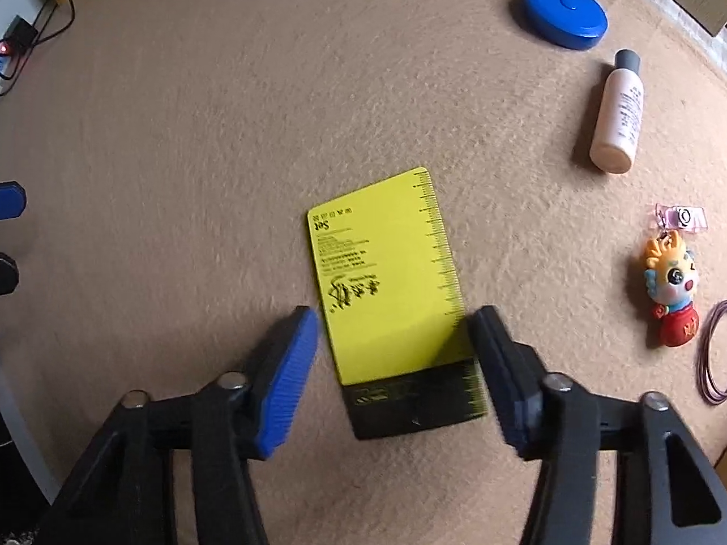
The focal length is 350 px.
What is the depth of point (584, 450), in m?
0.051
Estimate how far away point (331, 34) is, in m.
0.157
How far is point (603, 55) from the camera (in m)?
0.150
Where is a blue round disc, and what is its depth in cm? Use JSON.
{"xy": [563, 13], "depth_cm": 14.4}
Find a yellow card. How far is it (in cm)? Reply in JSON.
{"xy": [390, 291], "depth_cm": 12.5}
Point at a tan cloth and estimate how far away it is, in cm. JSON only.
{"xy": [302, 38], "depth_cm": 15.8}
